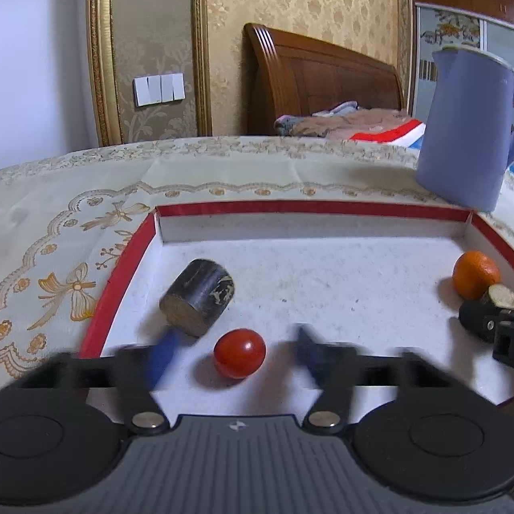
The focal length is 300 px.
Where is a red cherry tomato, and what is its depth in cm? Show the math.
Pixel: (240, 354)
Opposite edges: (216, 368), (263, 339)
Span in the image = sqrt((263 - 216)^2 + (368 - 339)^2) = 55 px
Real span ≈ 2.7 cm
Depth = focal length * real span / span in the image = 300 * 2.7 / 55 = 14.7 cm
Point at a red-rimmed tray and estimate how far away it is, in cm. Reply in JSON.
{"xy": [312, 209], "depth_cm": 24.6}
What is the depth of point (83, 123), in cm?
76.5
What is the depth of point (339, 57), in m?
1.311
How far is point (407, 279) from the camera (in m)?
0.210
